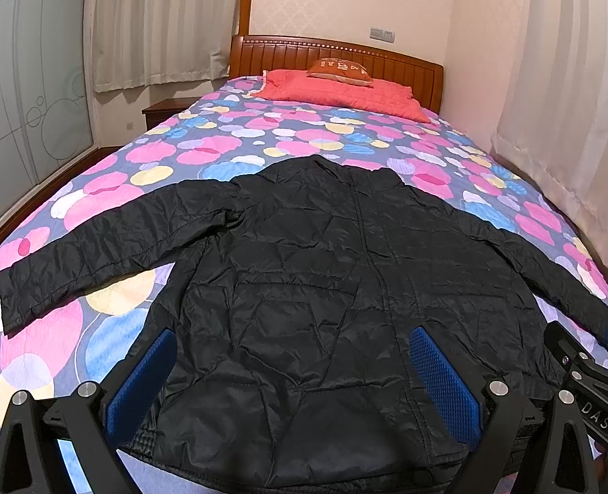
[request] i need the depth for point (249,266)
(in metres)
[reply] about 0.308 metres
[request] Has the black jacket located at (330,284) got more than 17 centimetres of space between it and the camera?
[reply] yes
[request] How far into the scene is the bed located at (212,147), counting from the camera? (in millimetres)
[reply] about 680 millimetres
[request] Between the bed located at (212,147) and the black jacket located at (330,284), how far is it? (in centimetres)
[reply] about 55.2 centimetres
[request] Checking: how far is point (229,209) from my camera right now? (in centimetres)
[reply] about 38.0 centimetres
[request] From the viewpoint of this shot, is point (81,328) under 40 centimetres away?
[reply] yes
